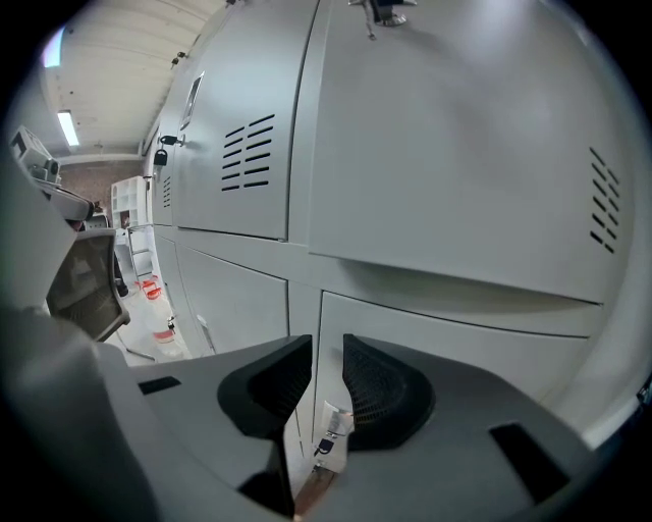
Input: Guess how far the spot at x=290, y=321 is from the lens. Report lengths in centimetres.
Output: 13.2 cm
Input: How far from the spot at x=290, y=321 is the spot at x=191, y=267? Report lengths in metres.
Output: 0.214 m
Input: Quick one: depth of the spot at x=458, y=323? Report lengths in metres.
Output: 0.074 m
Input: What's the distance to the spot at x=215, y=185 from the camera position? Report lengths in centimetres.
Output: 13.3 cm
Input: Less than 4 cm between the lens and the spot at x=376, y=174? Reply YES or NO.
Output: NO
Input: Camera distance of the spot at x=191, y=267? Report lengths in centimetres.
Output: 20.8 cm
